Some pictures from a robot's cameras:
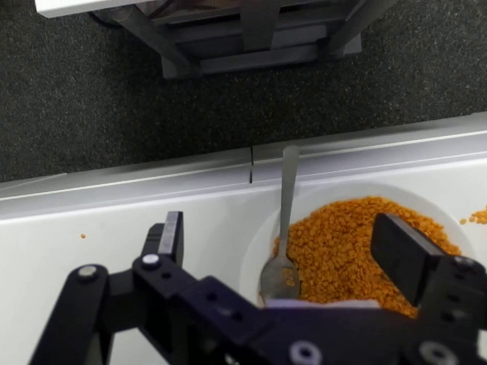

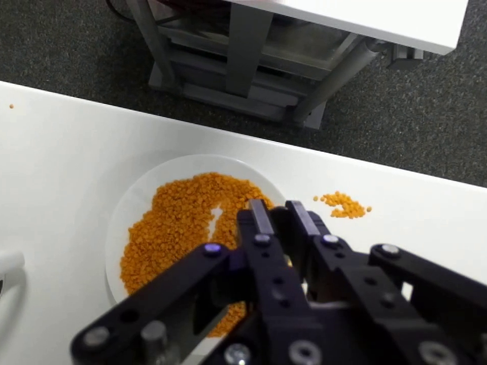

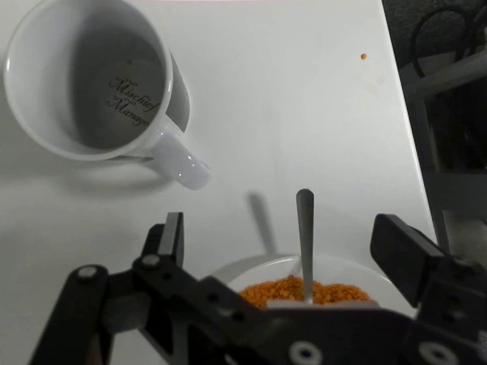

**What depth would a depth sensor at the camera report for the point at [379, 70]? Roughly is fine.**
11 in

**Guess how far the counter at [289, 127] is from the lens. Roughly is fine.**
11 in

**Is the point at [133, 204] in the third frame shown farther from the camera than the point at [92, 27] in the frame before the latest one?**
nope

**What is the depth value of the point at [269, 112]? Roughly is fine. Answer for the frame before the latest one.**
47 in

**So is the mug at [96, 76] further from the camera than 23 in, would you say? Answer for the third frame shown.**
nope

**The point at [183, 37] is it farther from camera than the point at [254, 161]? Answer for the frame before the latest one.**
yep

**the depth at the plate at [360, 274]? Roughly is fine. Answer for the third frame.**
11 in

